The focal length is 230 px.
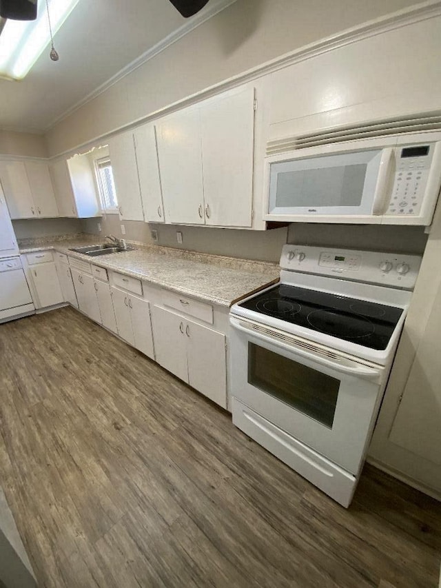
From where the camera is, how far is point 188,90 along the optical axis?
1782 mm

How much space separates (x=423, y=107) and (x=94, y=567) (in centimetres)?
234

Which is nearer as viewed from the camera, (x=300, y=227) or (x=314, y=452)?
(x=314, y=452)

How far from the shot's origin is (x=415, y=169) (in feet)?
2.93

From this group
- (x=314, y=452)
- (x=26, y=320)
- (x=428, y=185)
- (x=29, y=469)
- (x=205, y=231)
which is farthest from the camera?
(x=26, y=320)

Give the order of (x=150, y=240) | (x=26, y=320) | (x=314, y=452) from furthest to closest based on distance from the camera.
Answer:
(x=26, y=320)
(x=150, y=240)
(x=314, y=452)

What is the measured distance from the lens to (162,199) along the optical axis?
2.02 meters

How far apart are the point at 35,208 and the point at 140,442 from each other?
150 inches

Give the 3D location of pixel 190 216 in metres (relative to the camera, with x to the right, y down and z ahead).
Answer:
(-0.24, -0.62, 1.85)

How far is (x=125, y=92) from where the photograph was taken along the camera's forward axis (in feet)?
7.38

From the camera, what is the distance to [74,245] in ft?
11.3

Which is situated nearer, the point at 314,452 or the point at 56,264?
the point at 314,452

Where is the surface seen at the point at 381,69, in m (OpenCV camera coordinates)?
(0.67, -0.94, 0.98)

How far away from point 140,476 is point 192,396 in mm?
659

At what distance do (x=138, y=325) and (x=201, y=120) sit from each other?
172 cm

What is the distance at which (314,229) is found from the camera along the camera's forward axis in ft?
5.03

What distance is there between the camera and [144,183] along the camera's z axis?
2129 millimetres

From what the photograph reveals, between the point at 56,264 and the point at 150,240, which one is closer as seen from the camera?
the point at 150,240

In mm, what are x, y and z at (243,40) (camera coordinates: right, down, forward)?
(141, -1553, 1436)

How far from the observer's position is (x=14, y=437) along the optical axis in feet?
5.40

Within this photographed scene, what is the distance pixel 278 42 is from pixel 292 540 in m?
2.58

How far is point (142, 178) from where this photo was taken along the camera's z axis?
2129 mm

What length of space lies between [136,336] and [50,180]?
3.18m
